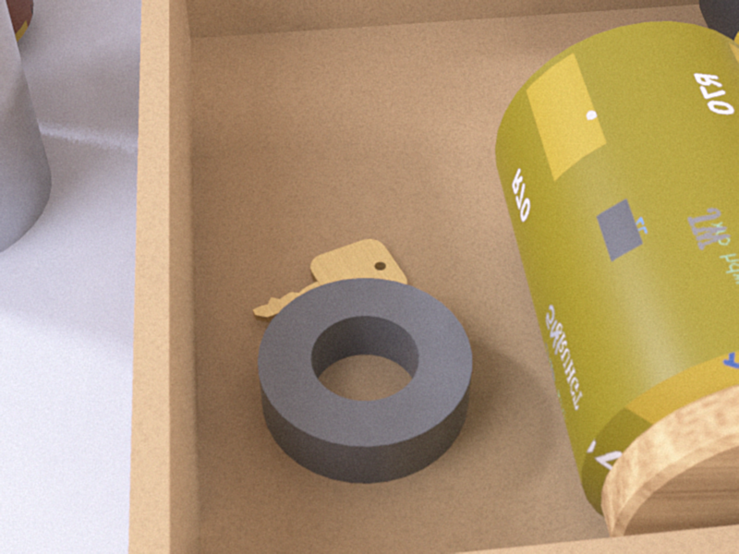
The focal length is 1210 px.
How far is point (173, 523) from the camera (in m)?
0.268
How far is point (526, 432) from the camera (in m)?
0.363
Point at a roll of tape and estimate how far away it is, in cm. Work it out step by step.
Position in the image: (365, 427)
Edges: (260, 380), (470, 380)
Span in pixels = 470 − 260 = 210 px
True span ≈ 6.1 cm
Distance from the camera = focal length × true span / span in pixels = 1210 × 6.1 / 210 = 35.1 cm
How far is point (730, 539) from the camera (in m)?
0.257
